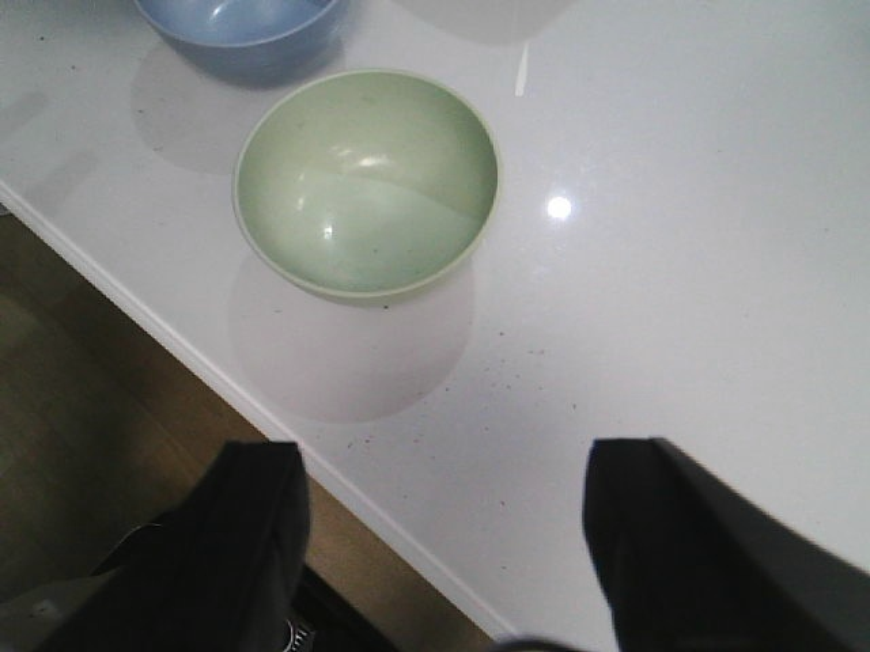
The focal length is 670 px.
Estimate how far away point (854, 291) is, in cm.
37.0
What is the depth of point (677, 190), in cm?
39.7
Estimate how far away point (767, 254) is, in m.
0.379
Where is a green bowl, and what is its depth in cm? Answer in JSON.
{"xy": [367, 184], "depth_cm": 38.2}
